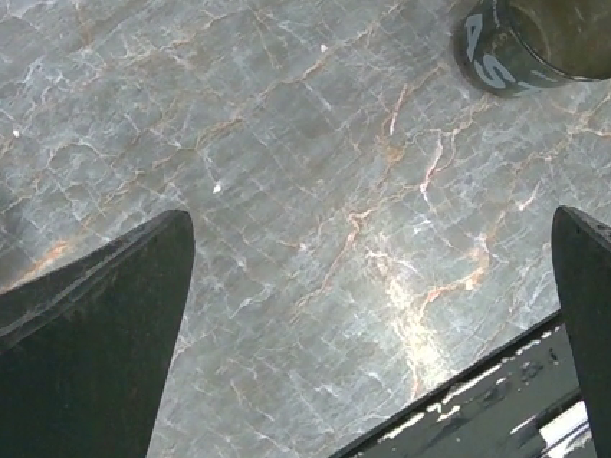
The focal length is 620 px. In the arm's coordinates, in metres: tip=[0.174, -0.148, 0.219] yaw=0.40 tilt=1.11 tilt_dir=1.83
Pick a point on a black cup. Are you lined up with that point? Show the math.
Black cup: pixel (552, 32)
Going straight down, the gripper lands at: (267, 255)
Offset right in the picture ~ 0.178 m
Offset up in the picture ~ 0.144 m
Picture right, in the arm's axes = (cos(yaw), sin(yaw)) = (cos(0.40), sin(0.40)) = (0.921, 0.389)
Picture up, in the arm's axes = (-sin(yaw), cos(yaw)) = (-0.389, 0.921)
Move = offset right * picture right + offset up * picture up = 0.178 * (0.921, 0.389) + 0.144 * (-0.389, 0.921) = (0.108, 0.202) m
New position = tip + move = (0.174, -0.148) + (0.108, 0.202) = (0.282, 0.054) m
Distance to move = sqrt(0.108**2 + 0.202**2) = 0.229 m
Lined up (within 0.02 m)? 0.229 >= 0.02, so no
